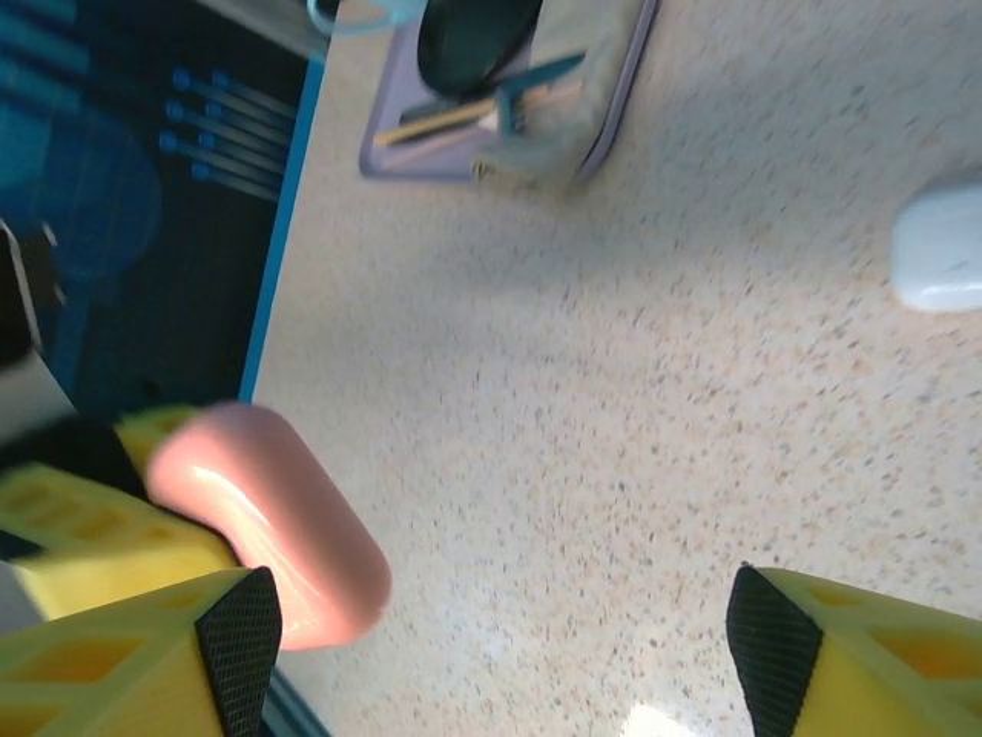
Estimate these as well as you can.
**Is the pink case located at <269, 522> positioned to the left or right of the gripper in this frame? Return JSON.**
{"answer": "left"}

**Are the gripper fingertips closer than 34 cm to the white closed case located at <938, 246>? Return JSON.**
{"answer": true}

**Quick check: fingertips to the pink case located at <269, 522>, along the approach axis, how far (cm)? Return JSON.**
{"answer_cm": 2.5}

